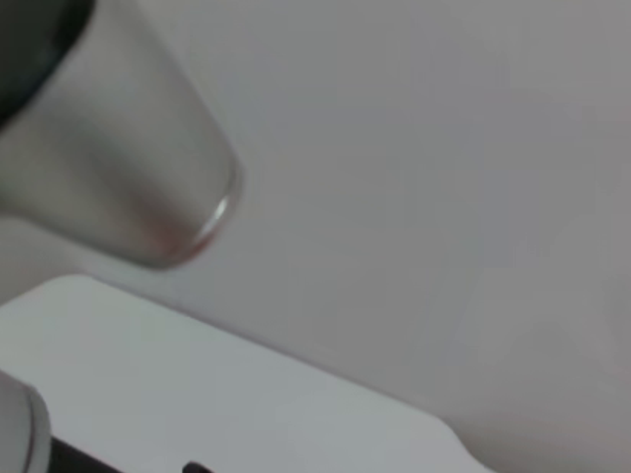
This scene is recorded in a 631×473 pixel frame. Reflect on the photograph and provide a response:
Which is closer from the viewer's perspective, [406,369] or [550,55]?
[550,55]

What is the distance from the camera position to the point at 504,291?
49.8 centimetres

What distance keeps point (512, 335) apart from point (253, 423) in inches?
7.26

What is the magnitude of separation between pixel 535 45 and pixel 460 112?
0.056m

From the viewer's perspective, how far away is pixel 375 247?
0.547 meters

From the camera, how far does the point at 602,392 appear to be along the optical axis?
1.581 feet

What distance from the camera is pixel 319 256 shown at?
58.4 centimetres

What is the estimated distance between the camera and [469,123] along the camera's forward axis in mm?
467

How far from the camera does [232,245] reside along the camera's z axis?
632 mm

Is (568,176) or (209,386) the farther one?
(209,386)

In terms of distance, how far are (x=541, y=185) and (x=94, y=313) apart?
41.0 cm

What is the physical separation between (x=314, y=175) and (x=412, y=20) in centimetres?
12.4

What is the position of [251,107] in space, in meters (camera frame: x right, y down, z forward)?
(-0.038, -0.078, 0.559)

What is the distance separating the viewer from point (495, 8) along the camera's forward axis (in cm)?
43.0

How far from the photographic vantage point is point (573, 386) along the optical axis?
49.3 centimetres

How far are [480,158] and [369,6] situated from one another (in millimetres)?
95

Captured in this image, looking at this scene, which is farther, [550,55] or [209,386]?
[209,386]

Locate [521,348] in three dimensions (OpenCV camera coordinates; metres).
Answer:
(0.112, 0.061, 0.506)

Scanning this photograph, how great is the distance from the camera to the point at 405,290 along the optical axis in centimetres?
54.8

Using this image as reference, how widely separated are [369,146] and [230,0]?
0.117 meters

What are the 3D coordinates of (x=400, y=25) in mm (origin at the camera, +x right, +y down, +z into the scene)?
(43, -106, 468)
